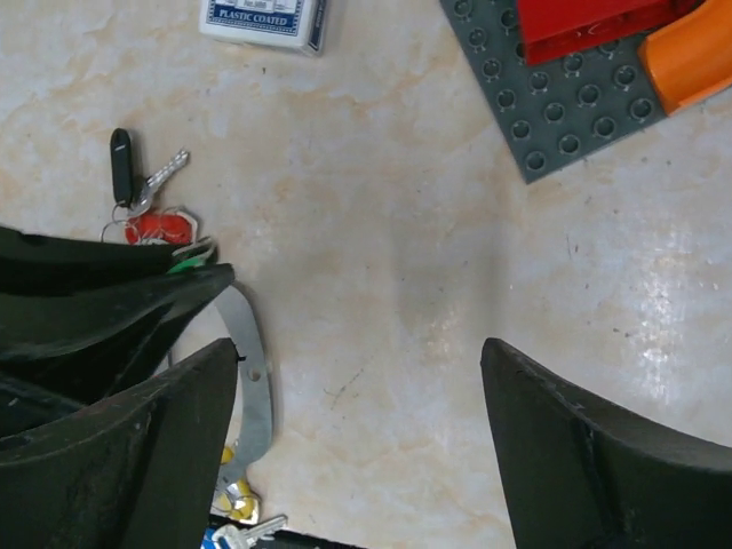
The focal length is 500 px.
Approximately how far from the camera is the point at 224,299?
0.296 m

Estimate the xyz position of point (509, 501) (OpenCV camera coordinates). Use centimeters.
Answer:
(3.6, 5.7, 12.3)

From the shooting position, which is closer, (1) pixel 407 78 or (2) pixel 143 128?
(1) pixel 407 78

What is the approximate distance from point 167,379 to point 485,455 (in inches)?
7.94

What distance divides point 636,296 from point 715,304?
0.033 m

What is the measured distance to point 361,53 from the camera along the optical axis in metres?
0.258

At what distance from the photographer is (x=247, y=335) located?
0.293 metres

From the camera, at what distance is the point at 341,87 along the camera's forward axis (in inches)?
10.38

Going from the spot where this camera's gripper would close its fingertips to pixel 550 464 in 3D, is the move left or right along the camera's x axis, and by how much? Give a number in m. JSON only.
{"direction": "right", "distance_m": 0.038}

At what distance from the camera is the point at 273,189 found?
11.08 inches

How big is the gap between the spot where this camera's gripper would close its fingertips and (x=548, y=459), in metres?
0.067

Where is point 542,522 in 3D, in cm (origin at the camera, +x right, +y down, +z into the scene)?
(3.6, 5.0, 9.8)

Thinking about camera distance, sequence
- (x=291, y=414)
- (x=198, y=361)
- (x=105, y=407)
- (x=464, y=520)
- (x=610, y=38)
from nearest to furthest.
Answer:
(x=105, y=407), (x=198, y=361), (x=610, y=38), (x=464, y=520), (x=291, y=414)

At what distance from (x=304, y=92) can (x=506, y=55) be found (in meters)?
0.107

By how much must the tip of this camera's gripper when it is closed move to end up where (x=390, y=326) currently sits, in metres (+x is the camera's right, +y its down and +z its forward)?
(0.016, 0.007, 0.120)

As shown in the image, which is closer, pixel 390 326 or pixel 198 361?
pixel 198 361

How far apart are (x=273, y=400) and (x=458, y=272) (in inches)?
5.30

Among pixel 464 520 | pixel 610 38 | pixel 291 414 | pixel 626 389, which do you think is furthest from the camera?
pixel 291 414

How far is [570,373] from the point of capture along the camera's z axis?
0.798ft

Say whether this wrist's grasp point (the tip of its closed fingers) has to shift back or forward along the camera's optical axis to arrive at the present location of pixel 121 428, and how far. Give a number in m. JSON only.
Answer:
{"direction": "back", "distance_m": 0.069}

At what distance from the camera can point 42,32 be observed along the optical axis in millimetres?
320

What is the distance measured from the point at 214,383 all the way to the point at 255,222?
174 millimetres

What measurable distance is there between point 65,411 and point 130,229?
174mm

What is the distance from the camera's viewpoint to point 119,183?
0.303 meters

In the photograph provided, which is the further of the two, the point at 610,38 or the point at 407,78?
the point at 407,78

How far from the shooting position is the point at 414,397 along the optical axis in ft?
0.883

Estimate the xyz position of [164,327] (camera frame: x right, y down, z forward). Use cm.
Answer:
(-8.6, 2.3, 21.0)
